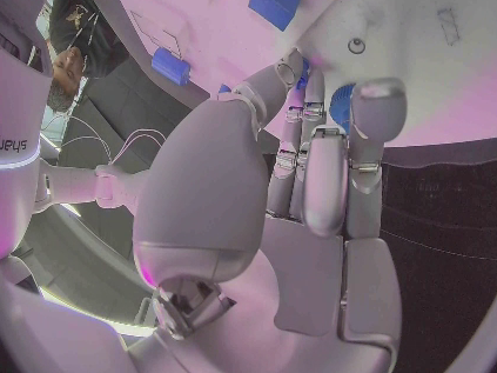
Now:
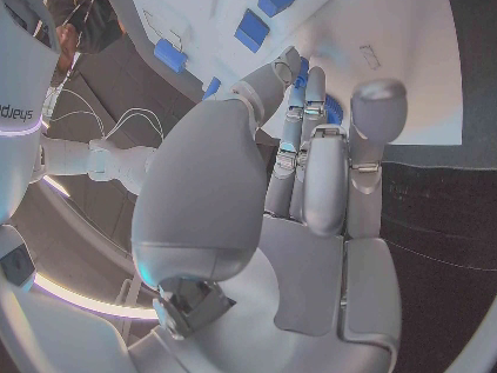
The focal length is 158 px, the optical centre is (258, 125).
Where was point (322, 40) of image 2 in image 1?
[383, 4]
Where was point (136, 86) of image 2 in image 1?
[146, 106]
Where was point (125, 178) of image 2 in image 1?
[132, 204]
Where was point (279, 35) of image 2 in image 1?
[320, 0]
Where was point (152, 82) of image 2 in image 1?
[161, 102]
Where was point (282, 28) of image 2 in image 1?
out of view
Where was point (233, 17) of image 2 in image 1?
out of view
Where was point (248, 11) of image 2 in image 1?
out of view
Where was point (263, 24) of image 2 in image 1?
out of view
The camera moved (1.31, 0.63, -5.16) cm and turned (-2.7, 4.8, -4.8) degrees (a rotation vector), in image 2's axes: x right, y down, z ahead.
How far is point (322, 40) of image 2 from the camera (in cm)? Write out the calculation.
Match in image 1: (383, 4)
Lens distortion: too large to triangulate
Depth by eye ≈ 11.2 cm
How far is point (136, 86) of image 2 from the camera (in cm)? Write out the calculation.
Match in image 1: (146, 106)
Lens distortion: too large to triangulate
Depth by eye ≈ 98.8 cm
